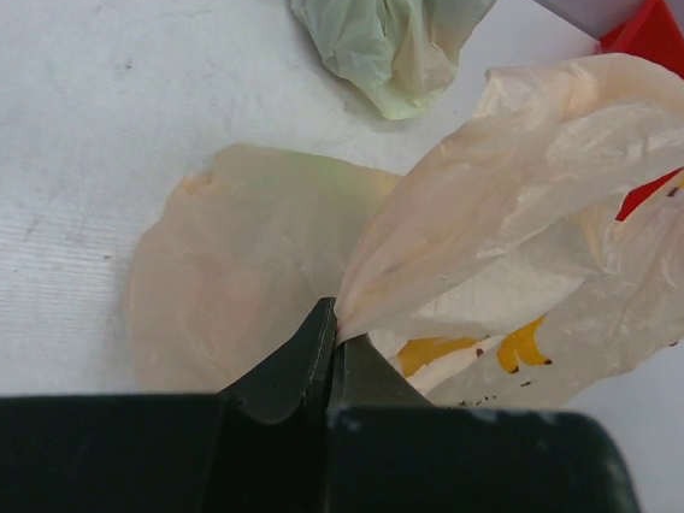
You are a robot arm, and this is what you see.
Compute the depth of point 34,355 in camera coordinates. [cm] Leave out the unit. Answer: 30.1
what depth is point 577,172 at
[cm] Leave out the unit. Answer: 14.9
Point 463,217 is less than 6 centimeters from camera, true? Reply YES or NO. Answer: NO
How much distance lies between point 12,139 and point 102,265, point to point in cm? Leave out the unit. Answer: 9.9
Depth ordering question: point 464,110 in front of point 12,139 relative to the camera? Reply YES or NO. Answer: NO
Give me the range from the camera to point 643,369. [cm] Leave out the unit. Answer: 64.4
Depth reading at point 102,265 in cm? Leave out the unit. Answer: 32.8
